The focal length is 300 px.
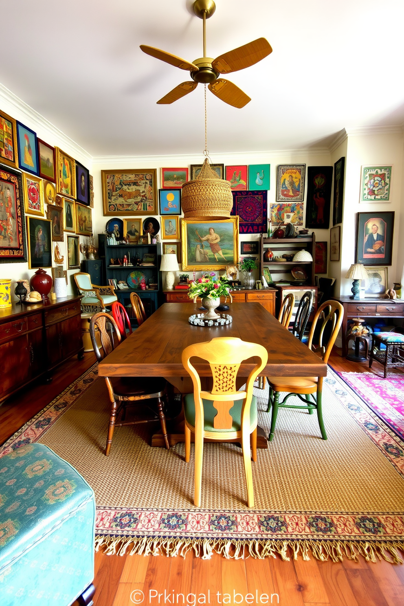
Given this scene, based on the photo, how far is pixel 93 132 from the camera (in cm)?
429

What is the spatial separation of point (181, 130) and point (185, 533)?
4582 mm

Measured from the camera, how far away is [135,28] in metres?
2.35

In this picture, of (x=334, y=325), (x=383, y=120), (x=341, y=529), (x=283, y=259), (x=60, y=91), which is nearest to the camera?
(x=341, y=529)

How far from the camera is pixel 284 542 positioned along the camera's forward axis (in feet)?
4.85

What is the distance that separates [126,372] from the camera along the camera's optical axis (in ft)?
5.72

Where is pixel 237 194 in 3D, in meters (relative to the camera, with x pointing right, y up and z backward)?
(0.62, 1.91, -5.30)

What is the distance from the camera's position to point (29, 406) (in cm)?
289

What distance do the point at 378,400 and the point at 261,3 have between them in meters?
3.42

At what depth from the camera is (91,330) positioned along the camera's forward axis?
207 cm

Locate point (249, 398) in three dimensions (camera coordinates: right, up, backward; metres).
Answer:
(0.25, -0.50, -1.59)

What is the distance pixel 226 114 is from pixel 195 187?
6.57ft

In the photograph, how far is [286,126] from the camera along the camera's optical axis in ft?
13.8

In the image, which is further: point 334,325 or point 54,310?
point 54,310

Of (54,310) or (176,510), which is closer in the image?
(176,510)

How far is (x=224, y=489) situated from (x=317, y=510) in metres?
0.53

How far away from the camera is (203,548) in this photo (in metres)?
1.47

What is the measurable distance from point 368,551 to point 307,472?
54 centimetres

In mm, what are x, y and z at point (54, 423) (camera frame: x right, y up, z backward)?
(-1263, -1032, -2588)

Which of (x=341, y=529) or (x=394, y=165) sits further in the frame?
(x=394, y=165)

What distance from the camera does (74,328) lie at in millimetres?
3951

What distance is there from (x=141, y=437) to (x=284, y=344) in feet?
4.40

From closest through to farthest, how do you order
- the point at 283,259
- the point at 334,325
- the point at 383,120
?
the point at 334,325, the point at 383,120, the point at 283,259
